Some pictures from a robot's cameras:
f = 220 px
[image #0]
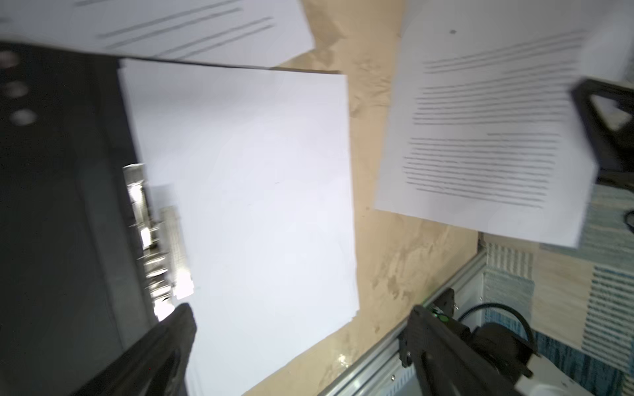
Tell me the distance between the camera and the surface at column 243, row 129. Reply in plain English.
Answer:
8.0 inches from the camera.
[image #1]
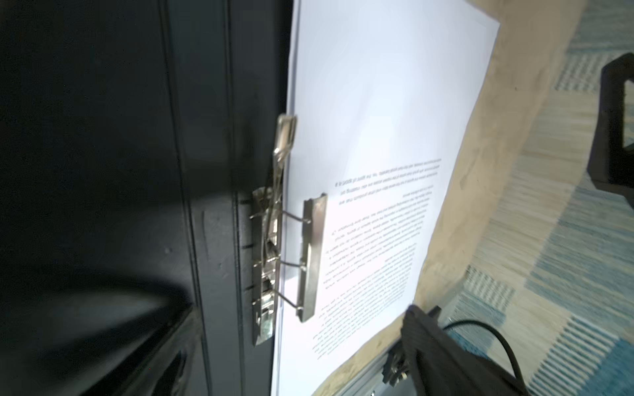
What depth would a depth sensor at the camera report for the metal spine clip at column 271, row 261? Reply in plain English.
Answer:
Depth: 5.0 inches.
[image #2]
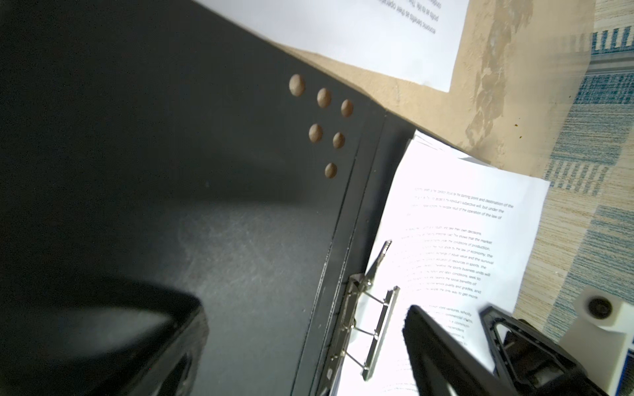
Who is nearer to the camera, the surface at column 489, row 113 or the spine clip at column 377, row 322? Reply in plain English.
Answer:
I'd say the spine clip at column 377, row 322.
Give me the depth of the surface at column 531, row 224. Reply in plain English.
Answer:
It's 9.2 inches away.
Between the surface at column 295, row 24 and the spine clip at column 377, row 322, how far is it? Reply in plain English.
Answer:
They're about 7.5 inches apart.
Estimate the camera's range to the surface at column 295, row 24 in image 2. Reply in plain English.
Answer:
It's roughly 3.3 inches from the lens.
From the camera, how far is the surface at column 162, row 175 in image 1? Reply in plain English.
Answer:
Looks like 3.2 inches.
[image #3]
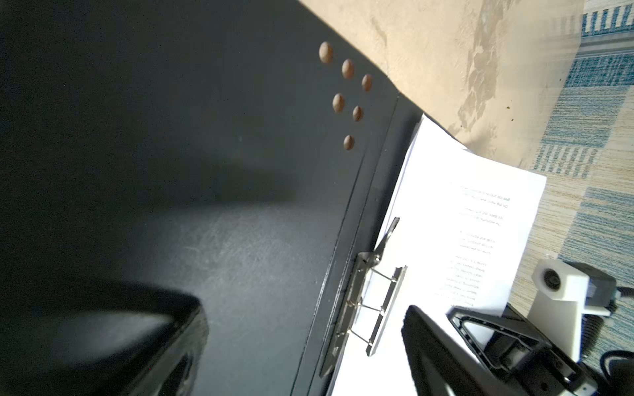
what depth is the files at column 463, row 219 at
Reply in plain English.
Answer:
That's 8.5 inches.
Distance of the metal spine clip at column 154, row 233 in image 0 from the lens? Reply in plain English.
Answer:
Its depth is about 6.9 inches.
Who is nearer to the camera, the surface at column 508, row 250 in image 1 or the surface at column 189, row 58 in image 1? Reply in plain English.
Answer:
The surface at column 189, row 58 in image 1.
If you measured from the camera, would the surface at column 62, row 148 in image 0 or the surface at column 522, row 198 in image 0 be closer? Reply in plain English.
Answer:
the surface at column 62, row 148 in image 0
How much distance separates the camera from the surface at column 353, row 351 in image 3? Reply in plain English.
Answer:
7.1 inches from the camera.
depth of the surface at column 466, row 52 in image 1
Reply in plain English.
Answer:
7.3 inches.
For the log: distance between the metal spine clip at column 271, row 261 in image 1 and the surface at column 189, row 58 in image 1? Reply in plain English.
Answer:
It's about 3.8 inches.
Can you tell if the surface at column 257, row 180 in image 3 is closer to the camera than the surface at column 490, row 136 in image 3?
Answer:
yes
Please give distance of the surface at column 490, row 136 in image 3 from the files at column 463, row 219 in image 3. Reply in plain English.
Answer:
The distance is about 4.3 inches.
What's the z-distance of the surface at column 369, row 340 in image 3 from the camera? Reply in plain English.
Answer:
It's about 7.3 inches away.
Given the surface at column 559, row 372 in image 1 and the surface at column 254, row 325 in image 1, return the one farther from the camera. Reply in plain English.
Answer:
The more distant is the surface at column 559, row 372 in image 1.
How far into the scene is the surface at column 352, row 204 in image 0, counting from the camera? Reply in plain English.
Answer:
It's roughly 11.6 inches from the lens.
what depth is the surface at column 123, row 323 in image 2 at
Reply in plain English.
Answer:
Around 2.8 inches.
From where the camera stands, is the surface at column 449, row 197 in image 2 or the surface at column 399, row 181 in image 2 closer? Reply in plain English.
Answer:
The surface at column 399, row 181 in image 2 sits closer.
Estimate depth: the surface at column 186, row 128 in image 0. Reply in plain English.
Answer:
About 7.0 inches.
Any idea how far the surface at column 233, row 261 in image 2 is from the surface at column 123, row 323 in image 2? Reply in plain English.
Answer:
It's about 1.5 inches.
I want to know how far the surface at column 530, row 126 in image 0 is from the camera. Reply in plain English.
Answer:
Somewhere near 8.9 inches.
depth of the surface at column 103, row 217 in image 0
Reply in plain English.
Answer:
About 6.2 inches from the camera.
